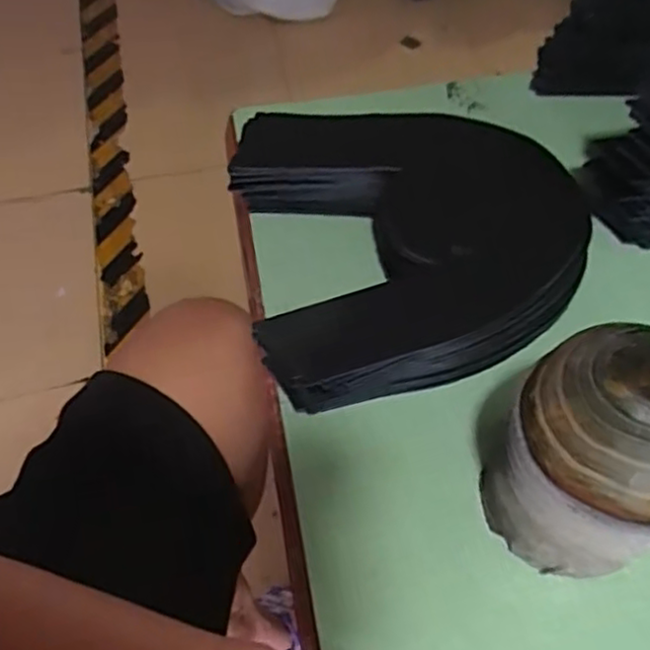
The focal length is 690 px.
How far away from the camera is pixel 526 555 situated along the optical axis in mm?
423

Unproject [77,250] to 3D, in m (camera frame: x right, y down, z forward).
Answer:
(-0.557, -0.168, 1.549)

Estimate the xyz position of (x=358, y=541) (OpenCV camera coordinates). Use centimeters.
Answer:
(2.1, 13.5, 42.7)

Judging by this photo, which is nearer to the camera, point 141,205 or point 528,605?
point 528,605

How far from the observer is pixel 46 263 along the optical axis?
5.079 feet

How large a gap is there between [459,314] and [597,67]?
313mm

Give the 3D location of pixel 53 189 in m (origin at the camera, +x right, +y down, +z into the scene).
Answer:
(-0.621, -0.311, 1.575)

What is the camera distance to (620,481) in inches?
12.09

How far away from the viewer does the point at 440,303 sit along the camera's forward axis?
454 mm

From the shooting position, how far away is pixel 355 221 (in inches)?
21.99

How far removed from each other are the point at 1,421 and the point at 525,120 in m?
1.034

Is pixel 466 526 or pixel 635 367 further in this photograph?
pixel 466 526

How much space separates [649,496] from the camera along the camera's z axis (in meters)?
0.306

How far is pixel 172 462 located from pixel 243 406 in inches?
4.39

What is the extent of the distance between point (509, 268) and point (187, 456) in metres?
0.270

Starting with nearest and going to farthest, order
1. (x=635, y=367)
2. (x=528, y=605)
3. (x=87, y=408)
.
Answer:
(x=635, y=367) → (x=528, y=605) → (x=87, y=408)

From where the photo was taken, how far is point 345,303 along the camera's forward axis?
452mm

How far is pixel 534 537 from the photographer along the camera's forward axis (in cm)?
39.1

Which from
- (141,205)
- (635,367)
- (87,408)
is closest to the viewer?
(635,367)

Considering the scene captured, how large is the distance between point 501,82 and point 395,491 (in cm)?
40.6

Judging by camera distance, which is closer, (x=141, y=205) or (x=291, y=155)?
(x=291, y=155)

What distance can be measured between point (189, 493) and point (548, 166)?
1.239 feet

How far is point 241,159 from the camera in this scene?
20.23 inches
